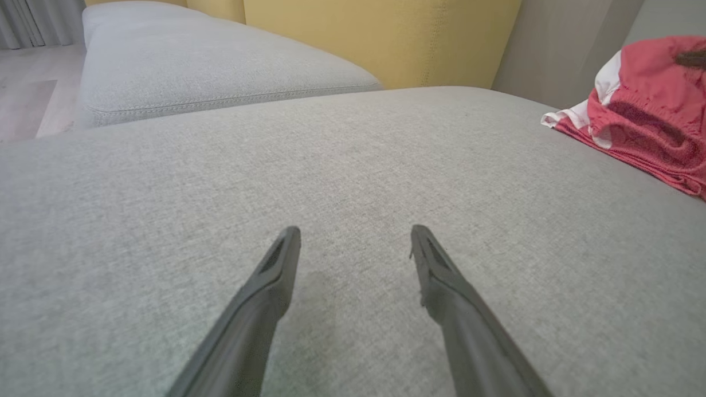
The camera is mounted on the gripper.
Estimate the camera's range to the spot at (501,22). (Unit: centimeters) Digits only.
60.7
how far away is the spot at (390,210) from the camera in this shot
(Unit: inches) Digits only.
5.7
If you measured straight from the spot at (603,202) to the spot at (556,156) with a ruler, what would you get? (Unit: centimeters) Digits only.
6.6
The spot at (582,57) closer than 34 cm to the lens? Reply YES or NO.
NO
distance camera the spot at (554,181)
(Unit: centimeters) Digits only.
19.1
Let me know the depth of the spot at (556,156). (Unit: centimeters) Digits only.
23.0
